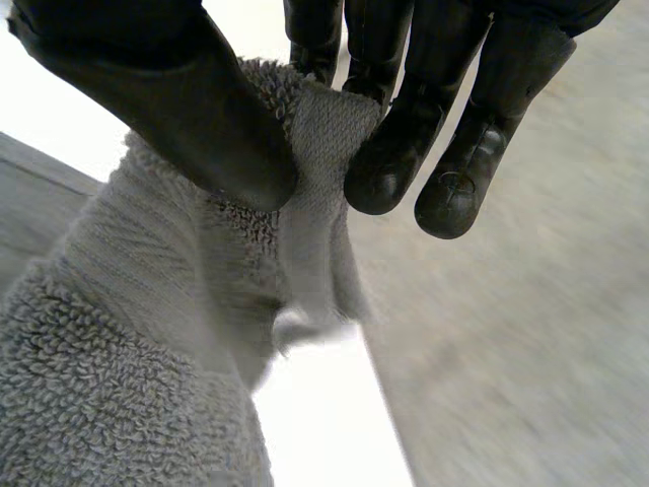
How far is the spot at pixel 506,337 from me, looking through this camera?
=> About 52.2 centimetres
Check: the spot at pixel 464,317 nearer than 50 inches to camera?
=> Yep
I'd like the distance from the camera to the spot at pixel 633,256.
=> About 47.7 centimetres
